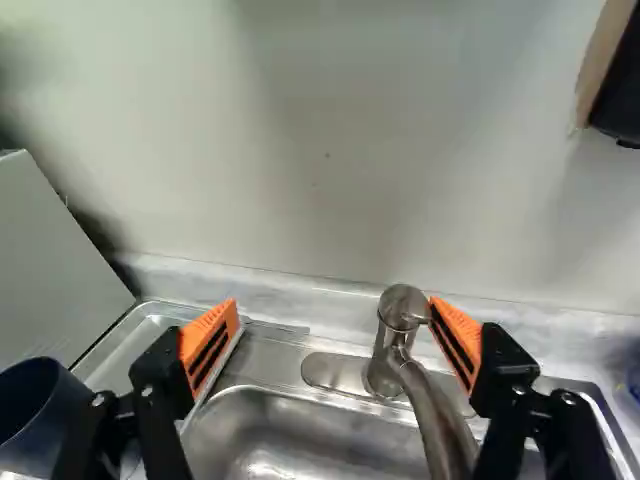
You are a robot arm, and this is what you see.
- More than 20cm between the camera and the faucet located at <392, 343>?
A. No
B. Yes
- B
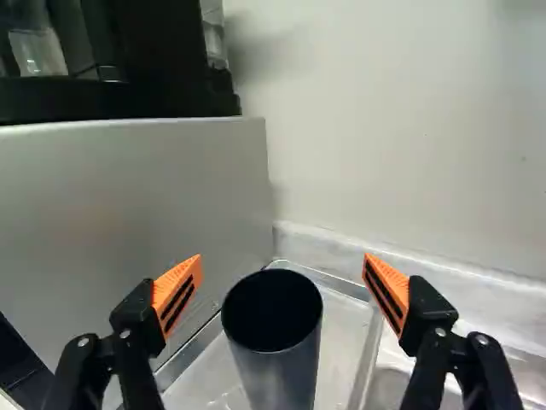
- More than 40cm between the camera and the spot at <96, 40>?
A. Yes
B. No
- B
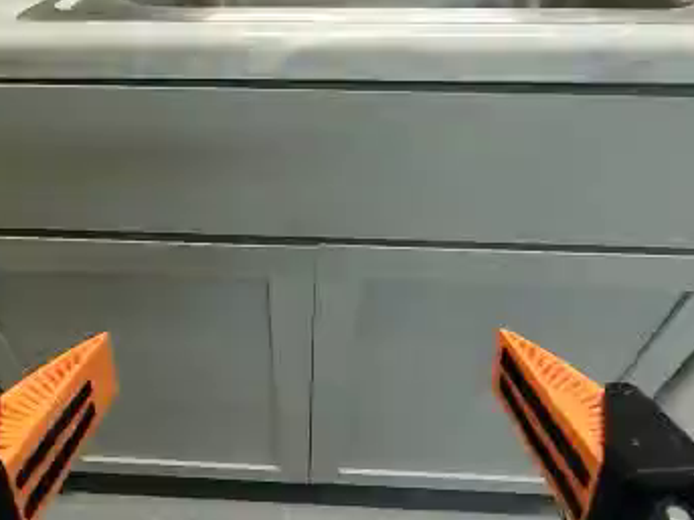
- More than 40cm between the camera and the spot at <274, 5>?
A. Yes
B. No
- A
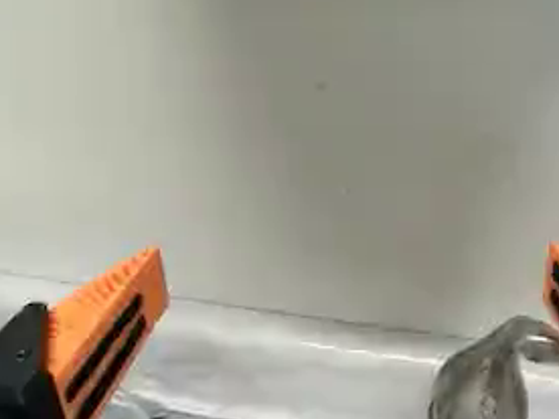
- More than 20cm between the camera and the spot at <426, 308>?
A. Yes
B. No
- A
